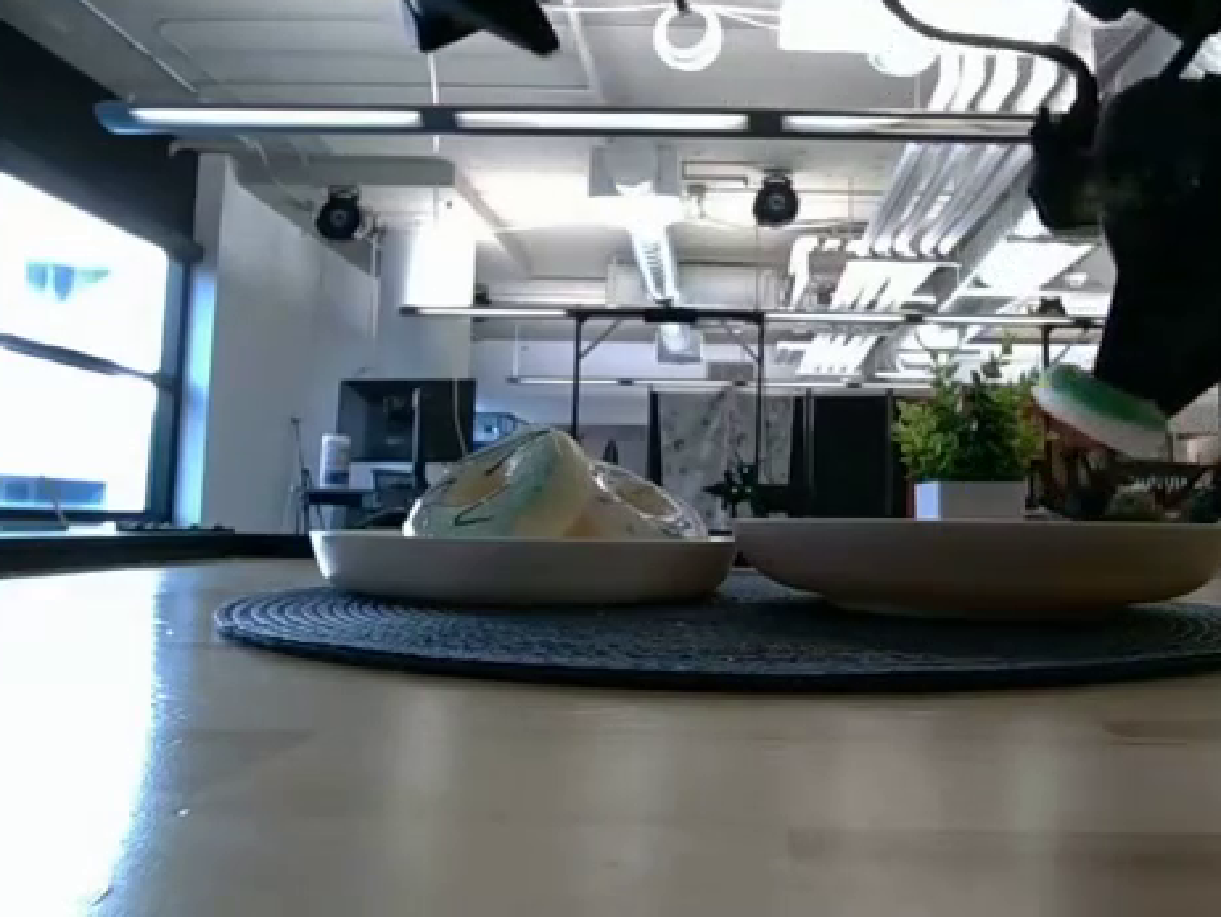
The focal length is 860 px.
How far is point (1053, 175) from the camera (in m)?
0.364
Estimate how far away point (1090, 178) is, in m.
0.358
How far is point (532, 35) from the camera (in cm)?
40.1
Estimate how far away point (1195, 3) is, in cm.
33.0
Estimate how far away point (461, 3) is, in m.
0.410
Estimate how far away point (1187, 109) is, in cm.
27.3
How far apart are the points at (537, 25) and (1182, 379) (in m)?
0.329
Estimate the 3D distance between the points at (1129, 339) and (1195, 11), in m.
0.131
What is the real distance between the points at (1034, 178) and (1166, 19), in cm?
7.4
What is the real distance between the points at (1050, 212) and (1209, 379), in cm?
10.1
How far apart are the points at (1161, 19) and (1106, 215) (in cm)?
9.5
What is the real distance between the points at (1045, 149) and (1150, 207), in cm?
7.2
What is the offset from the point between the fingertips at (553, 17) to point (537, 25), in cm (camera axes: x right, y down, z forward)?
-1.0, -0.4, 1.6
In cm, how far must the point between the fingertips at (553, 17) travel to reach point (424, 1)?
8.4
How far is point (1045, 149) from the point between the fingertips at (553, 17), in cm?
22.4
